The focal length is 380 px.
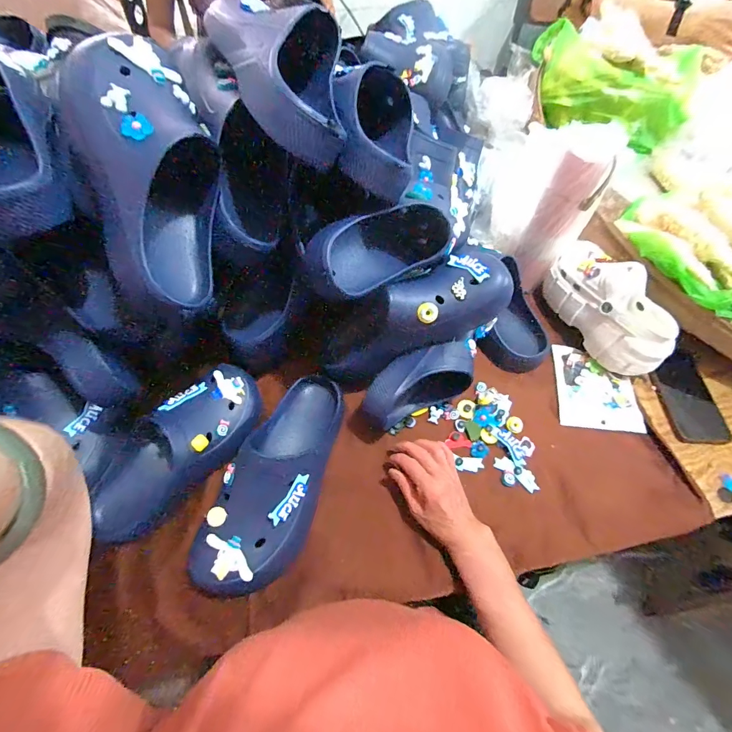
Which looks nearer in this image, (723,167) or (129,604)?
(129,604)

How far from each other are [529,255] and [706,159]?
0.53 meters

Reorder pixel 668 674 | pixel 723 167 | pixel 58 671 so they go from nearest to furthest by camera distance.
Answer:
pixel 58 671 → pixel 723 167 → pixel 668 674

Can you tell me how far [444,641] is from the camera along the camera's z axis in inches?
11.87

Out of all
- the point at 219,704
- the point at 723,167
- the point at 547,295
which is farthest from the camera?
the point at 723,167

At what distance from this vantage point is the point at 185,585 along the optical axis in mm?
434

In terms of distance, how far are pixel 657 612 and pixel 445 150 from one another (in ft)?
3.87

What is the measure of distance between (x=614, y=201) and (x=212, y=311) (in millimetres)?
762

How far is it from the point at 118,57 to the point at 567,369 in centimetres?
67.0

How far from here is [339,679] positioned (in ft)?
0.84

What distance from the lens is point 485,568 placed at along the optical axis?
0.43m

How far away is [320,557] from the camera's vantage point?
47.4cm

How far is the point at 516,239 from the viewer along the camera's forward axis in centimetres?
64.8

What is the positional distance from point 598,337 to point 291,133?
1.691 ft

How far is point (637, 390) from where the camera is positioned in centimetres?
59.4

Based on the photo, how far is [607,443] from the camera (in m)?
0.55

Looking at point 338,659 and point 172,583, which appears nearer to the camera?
point 338,659

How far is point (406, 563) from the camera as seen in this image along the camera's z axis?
476 mm

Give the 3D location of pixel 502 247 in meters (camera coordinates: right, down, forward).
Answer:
(0.244, -0.213, 0.673)

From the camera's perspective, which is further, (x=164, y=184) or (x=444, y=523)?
(x=444, y=523)

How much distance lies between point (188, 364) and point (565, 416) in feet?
1.79

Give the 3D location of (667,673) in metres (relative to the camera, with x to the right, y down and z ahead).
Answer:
(0.719, 0.734, 0.895)

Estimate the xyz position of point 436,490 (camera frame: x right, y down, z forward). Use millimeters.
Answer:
(85, 149, 449)
